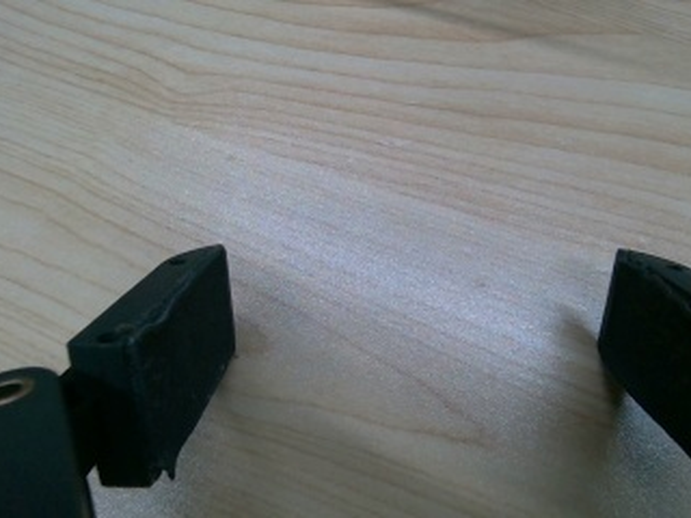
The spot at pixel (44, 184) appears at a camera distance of 13 cm.
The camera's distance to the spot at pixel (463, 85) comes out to 14 cm.
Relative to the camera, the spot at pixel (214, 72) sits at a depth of 14 cm.
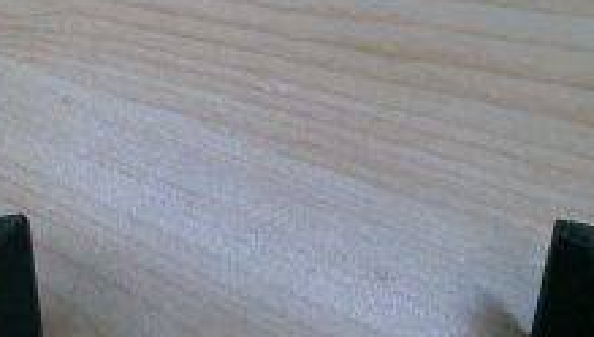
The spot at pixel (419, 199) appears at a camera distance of 12 cm.
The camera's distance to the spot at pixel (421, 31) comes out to 14 cm.
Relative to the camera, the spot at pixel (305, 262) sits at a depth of 11 cm.
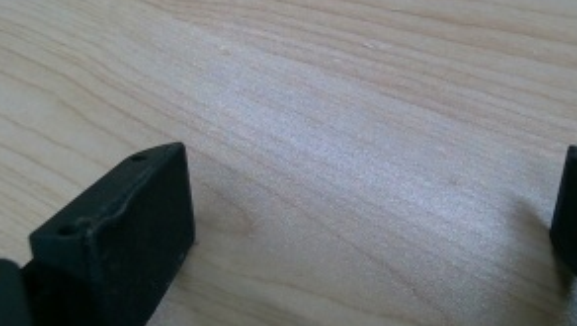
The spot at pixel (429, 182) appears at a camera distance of 10 cm.
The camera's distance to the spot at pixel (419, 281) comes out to 9 cm.
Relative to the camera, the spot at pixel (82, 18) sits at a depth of 14 cm.
